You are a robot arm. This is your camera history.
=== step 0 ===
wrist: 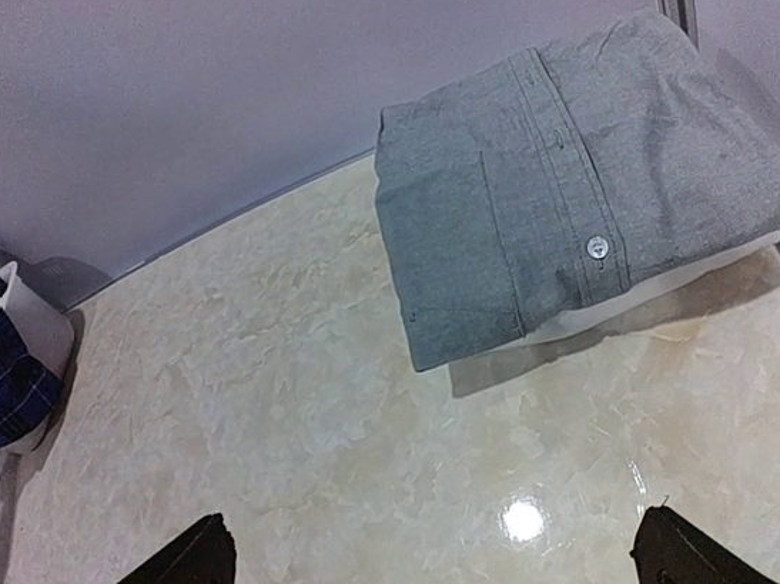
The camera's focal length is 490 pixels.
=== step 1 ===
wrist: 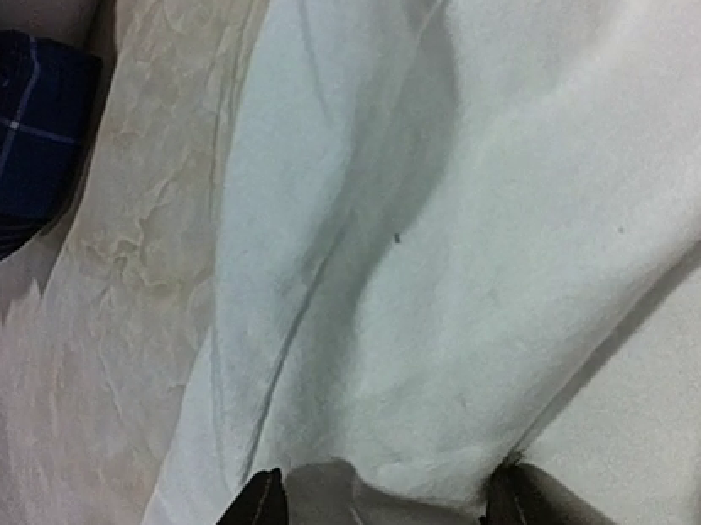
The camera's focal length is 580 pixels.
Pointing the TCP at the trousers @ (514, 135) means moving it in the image up.
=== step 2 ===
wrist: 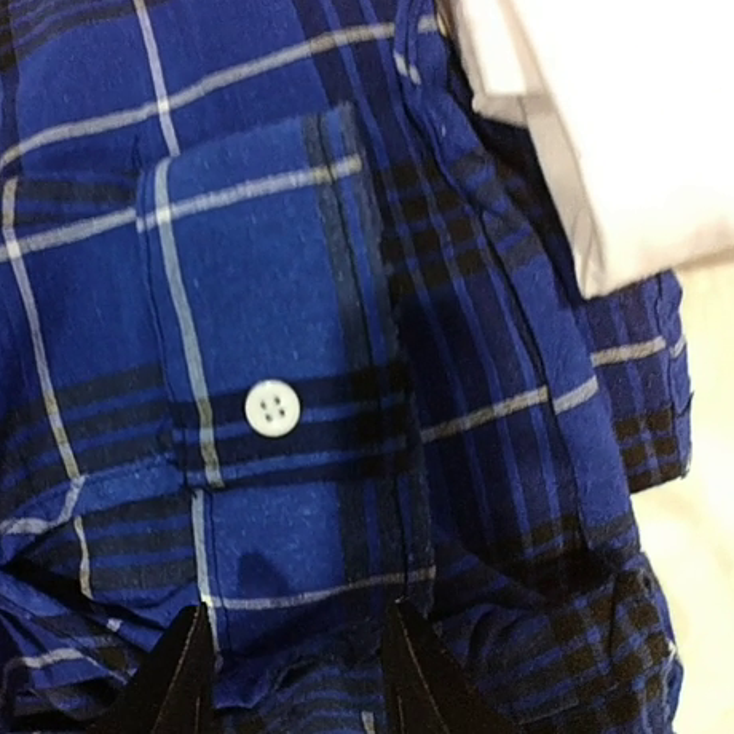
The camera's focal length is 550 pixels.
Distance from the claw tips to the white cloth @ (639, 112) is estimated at 11.8 cm.
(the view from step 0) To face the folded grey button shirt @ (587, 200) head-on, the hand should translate 8.9 cm right and 2.7 cm up.
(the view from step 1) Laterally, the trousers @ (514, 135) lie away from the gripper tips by 2.2 cm right.
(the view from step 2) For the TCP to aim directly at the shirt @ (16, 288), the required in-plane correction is 6.4 cm left and 5.2 cm up.
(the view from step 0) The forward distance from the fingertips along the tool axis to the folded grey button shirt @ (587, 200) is 19.9 cm.
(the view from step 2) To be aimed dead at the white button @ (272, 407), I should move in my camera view up.
